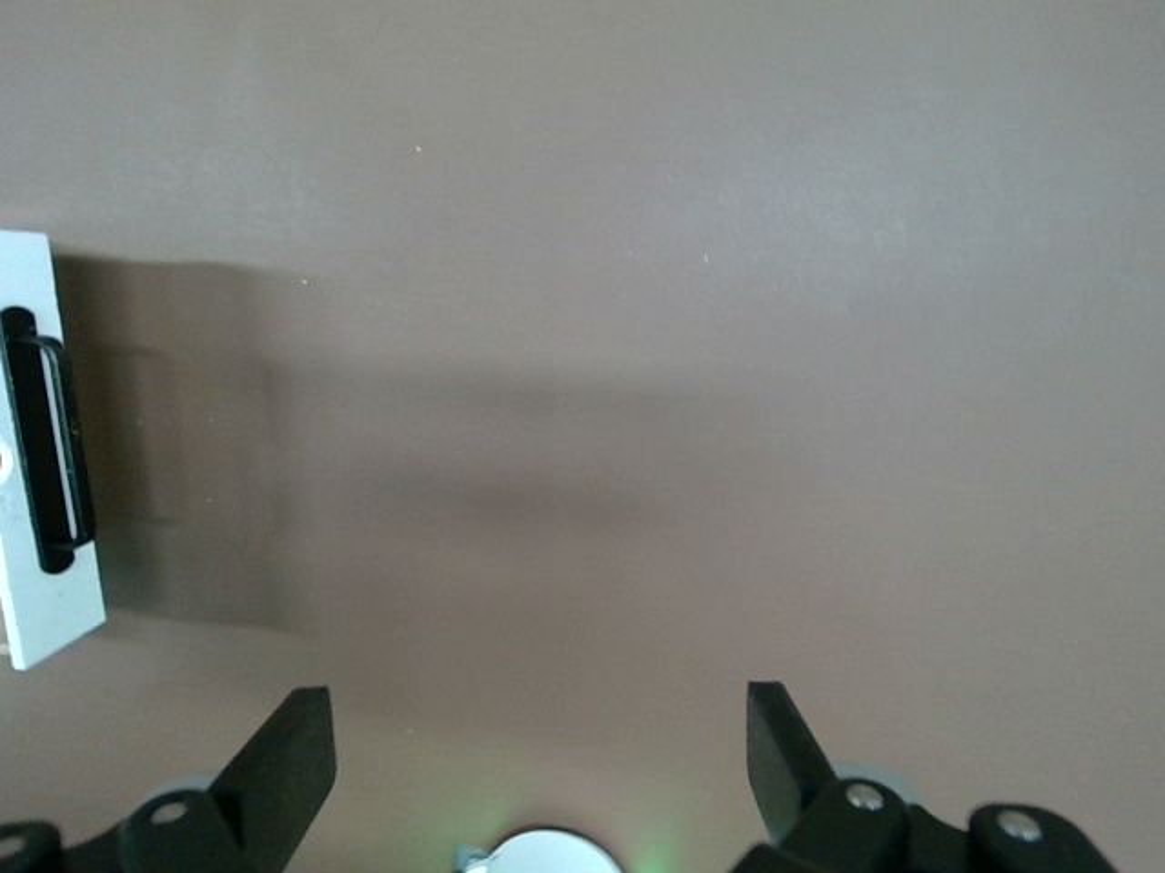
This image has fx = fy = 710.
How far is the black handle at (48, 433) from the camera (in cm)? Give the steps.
Real size ≈ 19.9 cm
Edges: (29, 312), (69, 564)
Size in the image = √((69 - 29)² + (564 - 312)²) = 255 px
Distance from the camera = focal length × real size / size in the image = 710 × 19.9 / 255 = 55.4 cm
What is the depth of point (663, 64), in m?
0.536
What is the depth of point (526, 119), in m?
0.561
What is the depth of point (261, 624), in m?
0.702
